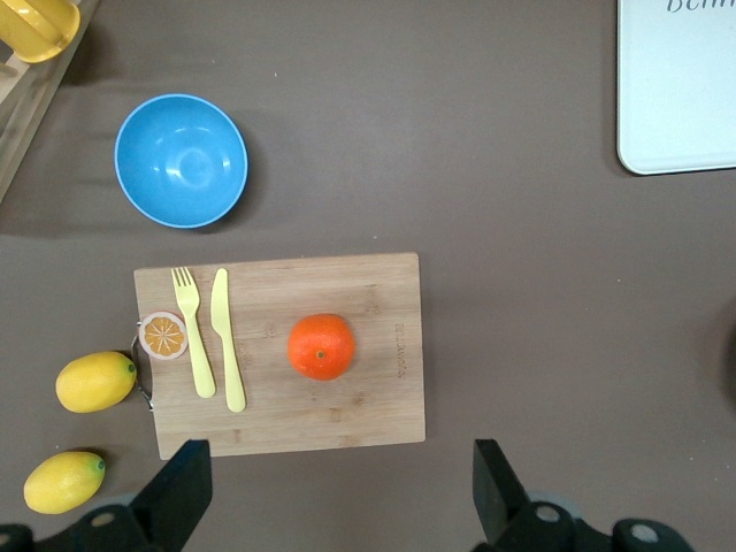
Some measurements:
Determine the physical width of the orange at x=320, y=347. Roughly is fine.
7 cm
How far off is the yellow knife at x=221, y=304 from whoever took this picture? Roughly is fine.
52 cm
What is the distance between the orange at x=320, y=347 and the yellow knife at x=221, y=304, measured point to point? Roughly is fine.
14 cm
